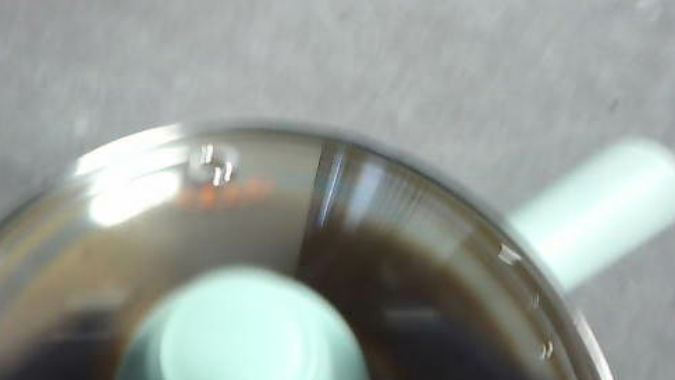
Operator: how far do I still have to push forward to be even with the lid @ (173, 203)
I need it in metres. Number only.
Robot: 0.047
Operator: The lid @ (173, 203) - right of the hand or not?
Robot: no
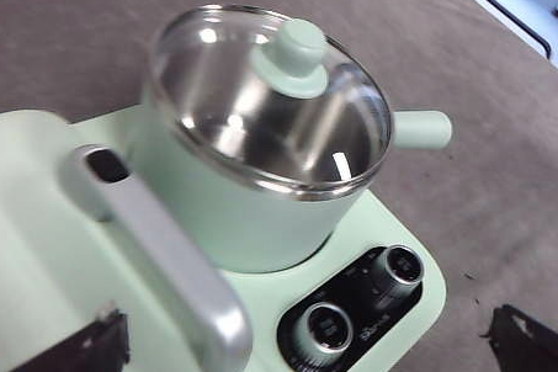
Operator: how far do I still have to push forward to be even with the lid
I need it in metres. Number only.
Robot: 0.228
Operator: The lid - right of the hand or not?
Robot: no
